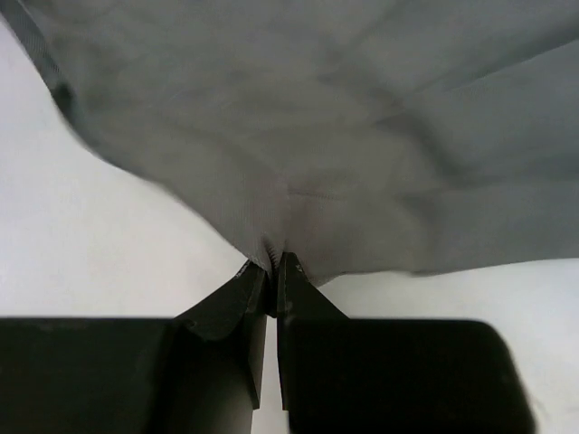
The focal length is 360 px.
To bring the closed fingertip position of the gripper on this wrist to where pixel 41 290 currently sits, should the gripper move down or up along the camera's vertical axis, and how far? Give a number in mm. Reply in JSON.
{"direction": "down", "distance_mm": 41}

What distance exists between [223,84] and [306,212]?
107 millimetres

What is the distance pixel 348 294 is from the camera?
0.237 m

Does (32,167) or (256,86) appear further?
(32,167)

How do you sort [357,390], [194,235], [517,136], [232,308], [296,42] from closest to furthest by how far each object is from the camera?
[357,390], [232,308], [517,136], [296,42], [194,235]

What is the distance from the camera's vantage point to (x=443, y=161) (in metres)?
0.208

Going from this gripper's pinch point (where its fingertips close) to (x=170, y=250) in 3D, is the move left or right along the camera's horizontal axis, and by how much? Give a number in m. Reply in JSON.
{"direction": "left", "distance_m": 0.084}

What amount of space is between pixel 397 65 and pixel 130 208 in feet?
0.697

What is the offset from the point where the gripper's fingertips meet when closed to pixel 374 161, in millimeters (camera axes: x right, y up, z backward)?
(58, 54, -66)

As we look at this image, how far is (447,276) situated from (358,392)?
0.701 ft

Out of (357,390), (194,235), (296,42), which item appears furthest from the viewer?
(194,235)

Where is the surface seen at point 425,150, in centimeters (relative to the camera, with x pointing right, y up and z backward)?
(8.1, 4.3, -21.0)

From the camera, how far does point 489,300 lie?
221 mm

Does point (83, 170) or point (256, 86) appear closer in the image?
point (256, 86)

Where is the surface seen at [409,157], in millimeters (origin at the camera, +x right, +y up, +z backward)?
(72, 39, -213)

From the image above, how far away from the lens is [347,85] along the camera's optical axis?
21.9cm

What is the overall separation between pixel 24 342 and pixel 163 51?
0.263m

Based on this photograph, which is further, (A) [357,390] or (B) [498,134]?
(B) [498,134]

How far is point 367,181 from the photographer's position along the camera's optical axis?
21.5 cm

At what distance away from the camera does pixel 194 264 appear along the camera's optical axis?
0.866ft

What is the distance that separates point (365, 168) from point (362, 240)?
0.144 ft

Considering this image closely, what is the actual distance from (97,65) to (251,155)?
0.146 m

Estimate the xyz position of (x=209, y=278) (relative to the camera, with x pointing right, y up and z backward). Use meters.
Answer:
(-0.060, -0.042, -0.263)

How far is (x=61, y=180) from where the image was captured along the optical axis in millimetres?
281

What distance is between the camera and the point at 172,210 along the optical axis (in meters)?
0.263

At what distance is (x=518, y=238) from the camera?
0.206m

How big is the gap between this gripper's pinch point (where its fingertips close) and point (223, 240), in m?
0.114
